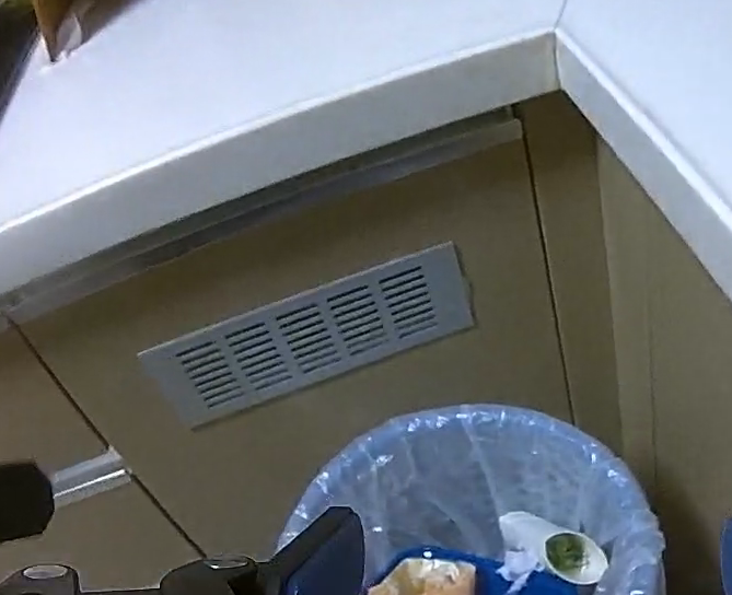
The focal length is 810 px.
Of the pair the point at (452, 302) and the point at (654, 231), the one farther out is the point at (452, 302).
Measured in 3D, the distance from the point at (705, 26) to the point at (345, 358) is 32.9 centimetres.
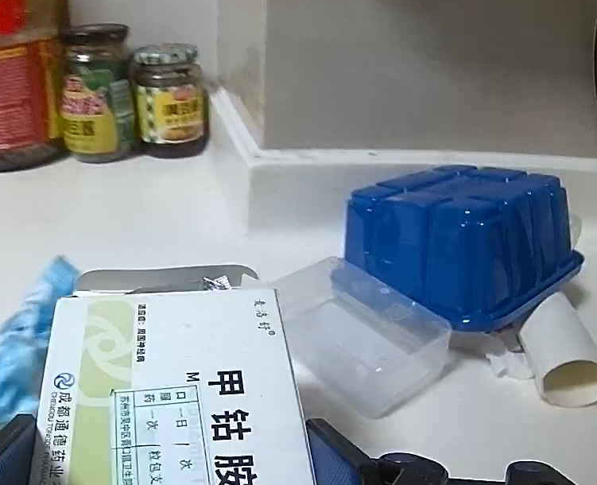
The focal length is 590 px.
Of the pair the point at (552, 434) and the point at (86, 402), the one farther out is the point at (552, 434).
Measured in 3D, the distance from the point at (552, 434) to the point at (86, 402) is 23.0 centimetres.
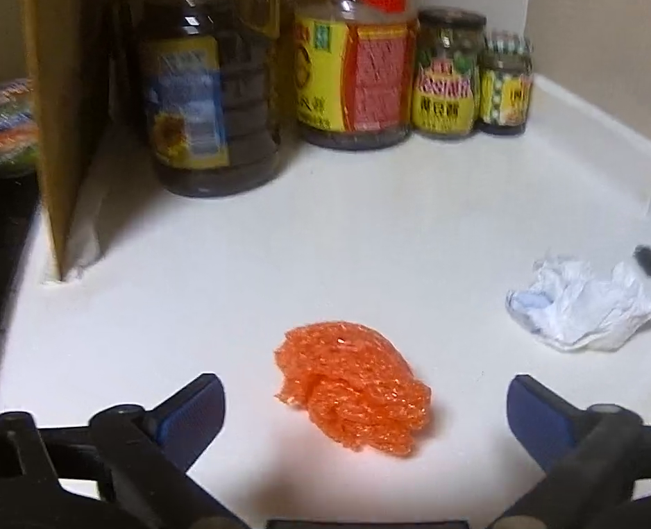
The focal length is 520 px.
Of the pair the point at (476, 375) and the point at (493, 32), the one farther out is the point at (493, 32).
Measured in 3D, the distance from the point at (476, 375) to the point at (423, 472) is 6.6 centimetres.
